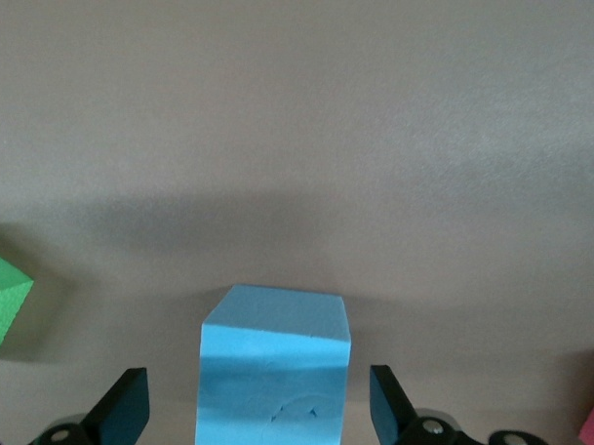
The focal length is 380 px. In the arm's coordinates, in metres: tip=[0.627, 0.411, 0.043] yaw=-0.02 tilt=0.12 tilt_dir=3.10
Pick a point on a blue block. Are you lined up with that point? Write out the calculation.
Blue block: pixel (276, 346)
Going straight down, the gripper lands at: (259, 373)
Offset right in the picture ≈ 0.010 m
Offset up in the picture ≈ 0.020 m
Picture right, in the arm's axes = (cos(yaw), sin(yaw)) = (cos(-0.02), sin(-0.02)) = (1.000, -0.020)
Picture up, in the arm's axes = (-sin(yaw), cos(yaw)) = (0.020, 1.000)
Move = offset right × picture right + offset up × picture up = 0.010 × (1.000, -0.020) + 0.020 × (0.020, 1.000) = (0.010, 0.020) m
Goal = tip + move = (0.627, 0.411) + (0.010, 0.020) = (0.637, 0.431) m
Length of the move = √(0.010² + 0.020²) = 0.022 m
Lined up (within 0.02 m)? 0.022 ≥ 0.02, so no
